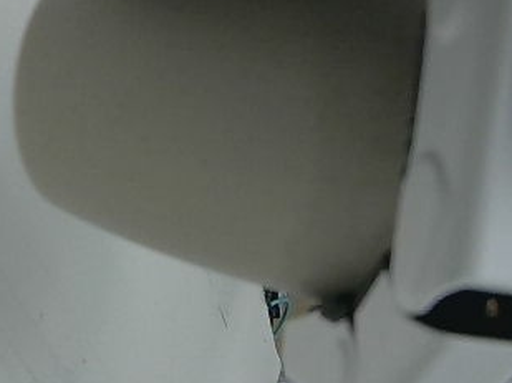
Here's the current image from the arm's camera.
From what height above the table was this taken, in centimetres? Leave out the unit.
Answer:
28
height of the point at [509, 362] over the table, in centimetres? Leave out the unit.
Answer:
29
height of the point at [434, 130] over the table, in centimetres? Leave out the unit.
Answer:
28
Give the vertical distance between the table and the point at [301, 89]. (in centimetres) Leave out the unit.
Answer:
26
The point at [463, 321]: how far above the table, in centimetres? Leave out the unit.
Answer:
28
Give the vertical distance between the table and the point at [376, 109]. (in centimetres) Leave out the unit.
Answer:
27
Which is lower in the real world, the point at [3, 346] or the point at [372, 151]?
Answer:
point at [3, 346]
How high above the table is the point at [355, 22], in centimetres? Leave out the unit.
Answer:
26
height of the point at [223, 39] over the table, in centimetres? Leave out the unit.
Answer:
24
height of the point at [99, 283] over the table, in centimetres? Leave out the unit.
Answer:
0
